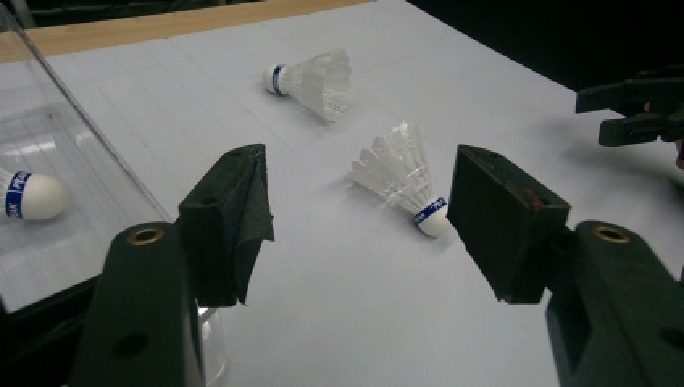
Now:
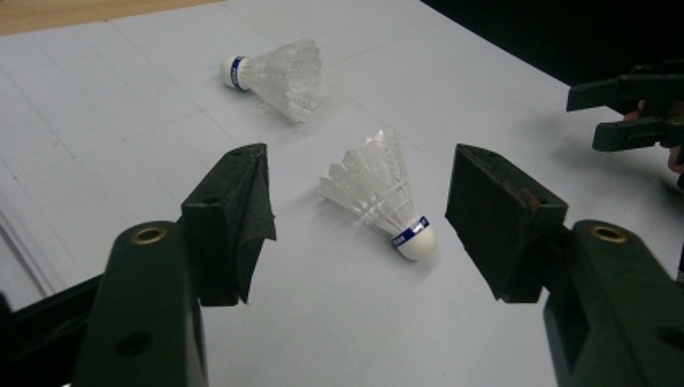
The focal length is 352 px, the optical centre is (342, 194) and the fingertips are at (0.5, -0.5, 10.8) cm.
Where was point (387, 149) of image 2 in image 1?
[409, 137]
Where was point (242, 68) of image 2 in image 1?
[282, 75]
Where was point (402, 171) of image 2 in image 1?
[422, 157]
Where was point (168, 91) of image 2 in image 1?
[219, 94]
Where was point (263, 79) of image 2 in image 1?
[300, 84]
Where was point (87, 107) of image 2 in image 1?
[154, 106]
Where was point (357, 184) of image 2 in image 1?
[383, 168]
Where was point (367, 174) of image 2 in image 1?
[392, 159]
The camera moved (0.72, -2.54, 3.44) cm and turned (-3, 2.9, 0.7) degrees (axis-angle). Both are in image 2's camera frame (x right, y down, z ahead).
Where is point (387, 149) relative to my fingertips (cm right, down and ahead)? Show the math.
Match in image 1: (409, 137)
Lens distortion: small
Without the rotation = (409, 137) rotated by (3, -2.9, -0.7) degrees = (390, 118)
Shift in y = 118 - 149 = -31 px
Pixels from centre = 118 - 194 = -76 px
Depth = (focal length × move down - pixels from centre × move ahead) / shift = (352 × (-2.54) - (-76) × 3.44) / (-31) = (-894.08 - (-261.44)) / (-31) = -632.64 / (-31) = 20.4 cm
Right of the camera = (x - centre x) × depth / focal length = (387 - 342) × 20.4 / 352 = 2.6 cm
Down from the camera = (y - centre y) × depth / focal length = (149 - 194) × 20.4 / 352 = -2.6 cm
From the fingertips = (right, down, depth) - fingertips = (2.6, -2.6, 20.4) - (0.5, -0.5, 10.8) = (2.1, -2.1, 9.6) cm
Would closing now pinch that exact spot? no
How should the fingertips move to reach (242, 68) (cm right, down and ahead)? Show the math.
Match in image 1: (282, 75)
Lens distortion: small
Without the rotation = (282, 75) rotated by (3, -2.9, -0.7) degrees = (261, 54)
Shift in x = 261 - 242 = 19 px
Pixels from centre = 261 - 342 = -81 px
Depth = (focal length × move right - pixels from centre × move ahead) / shift = (352 × 0.72 - (-81) × 3.44) / 19 = (253.44 - (-278.64)) / 19 = 532.08 / 19 = 28.0 cm
Right of the camera = (x - centre x) × depth / focal length = (242 - 342) × 28.0 / 352 = -8.0 cm
Down from the camera = (y - centre y) × depth / focal length = (68 - 194) × 28.0 / 352 = -10.0 cm
From the fingertips = (right, down, depth) - fingertips = (-8.0, -10.0, 28.0) - (0.5, -0.5, 10.8) = (-8.5, -9.5, 17.2) cm
Would closing now pinch that exact spot? no
